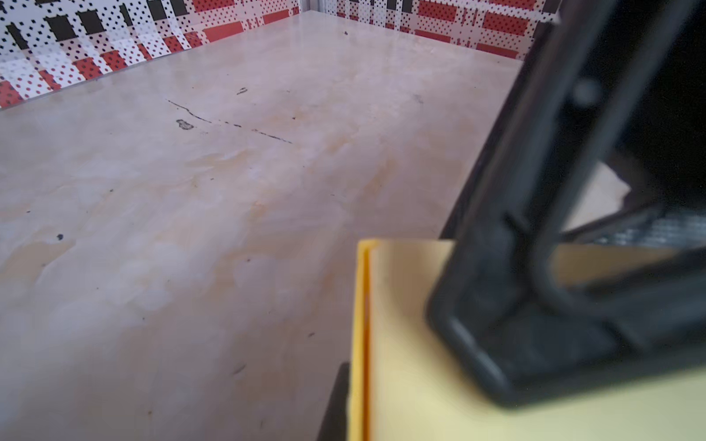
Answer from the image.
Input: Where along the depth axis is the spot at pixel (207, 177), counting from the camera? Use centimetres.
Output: About 22.8 centimetres from the camera.
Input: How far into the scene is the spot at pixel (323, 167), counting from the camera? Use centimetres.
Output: Looks like 24.0 centimetres.
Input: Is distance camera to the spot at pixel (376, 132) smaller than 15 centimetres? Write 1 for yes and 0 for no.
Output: 0
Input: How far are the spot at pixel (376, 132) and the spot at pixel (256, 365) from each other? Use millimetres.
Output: approx 205 millimetres
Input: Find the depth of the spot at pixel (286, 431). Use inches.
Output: Roughly 4.9 inches.
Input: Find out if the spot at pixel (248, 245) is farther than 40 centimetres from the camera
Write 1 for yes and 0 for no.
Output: 0
